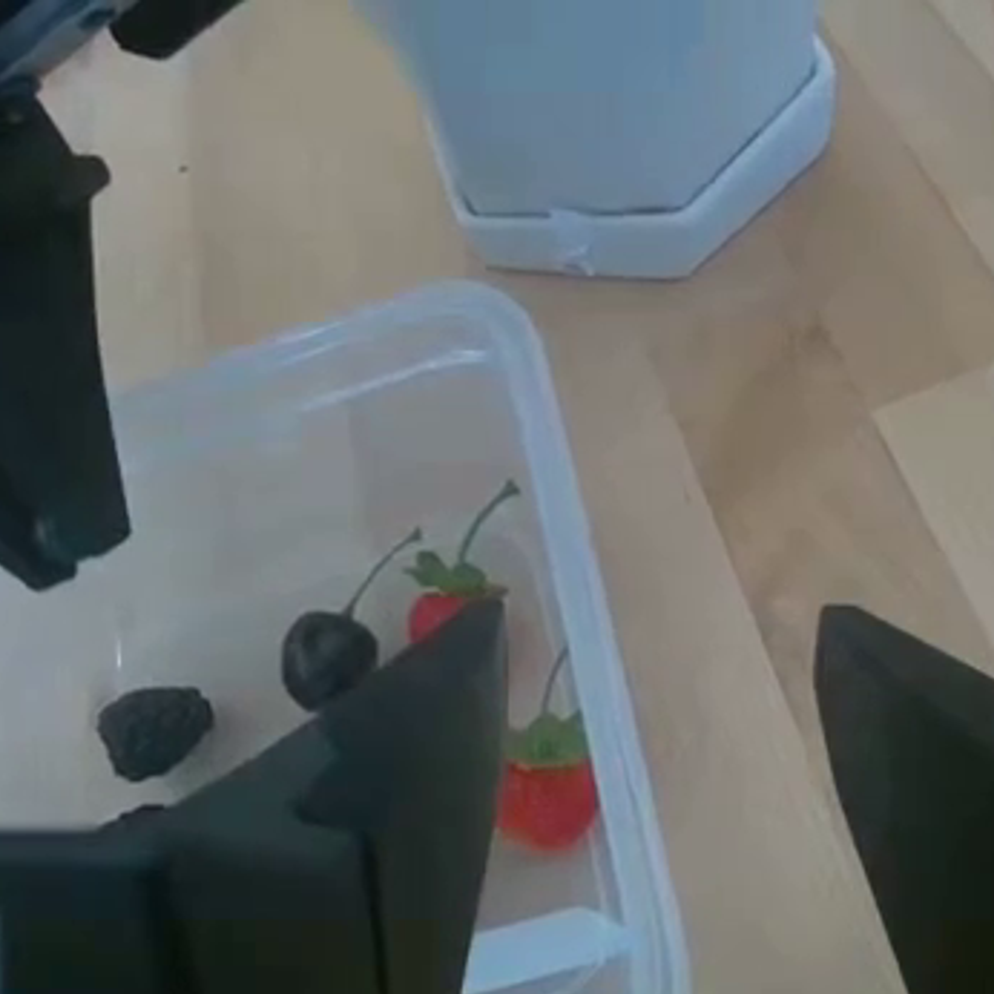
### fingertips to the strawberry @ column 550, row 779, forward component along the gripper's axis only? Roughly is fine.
Approx. 7 cm.

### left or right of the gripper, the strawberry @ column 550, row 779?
Left, no doubt.

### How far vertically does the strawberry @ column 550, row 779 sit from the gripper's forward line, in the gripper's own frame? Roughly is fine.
Looks like 7 cm down.

